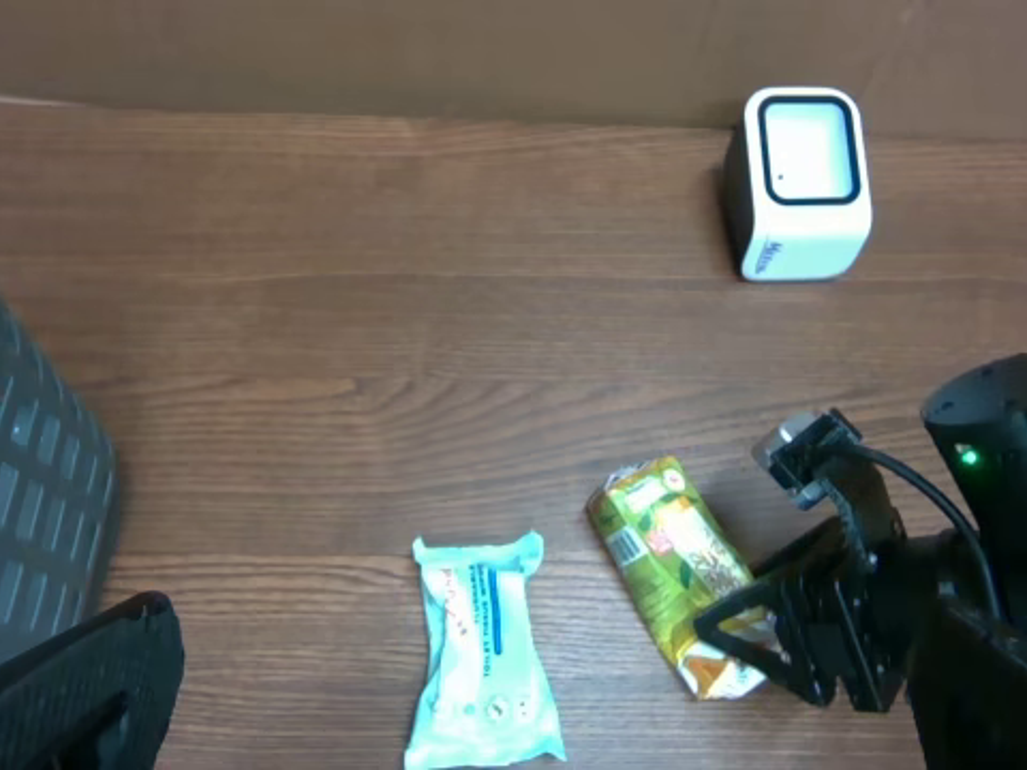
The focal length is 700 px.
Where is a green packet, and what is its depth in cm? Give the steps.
Location: (681, 565)
Endpoints: (636, 608), (735, 553)
Span in pixels = sqrt((735 - 636)^2 + (608 - 553)^2) = 113 px
Real span ≈ 6.6 cm
Depth = focal length * real span / span in pixels = 700 * 6.6 / 113 = 40.9 cm
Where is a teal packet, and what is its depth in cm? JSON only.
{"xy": [484, 726], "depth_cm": 36.6}
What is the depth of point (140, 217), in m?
0.523
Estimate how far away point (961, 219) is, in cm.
57.8
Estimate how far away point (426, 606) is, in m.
0.406
